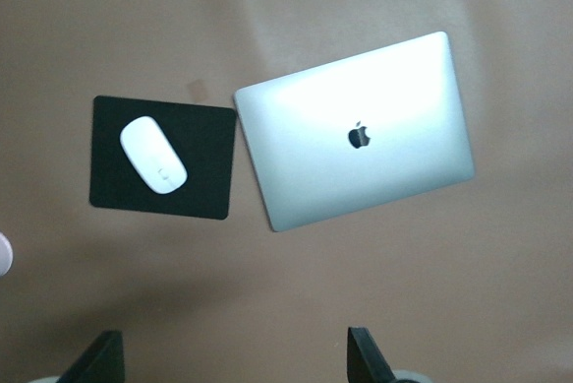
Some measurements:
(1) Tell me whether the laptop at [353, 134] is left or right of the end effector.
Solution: right
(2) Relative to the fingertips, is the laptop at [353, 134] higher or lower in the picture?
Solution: higher
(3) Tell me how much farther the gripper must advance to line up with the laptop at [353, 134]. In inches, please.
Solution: 15.1
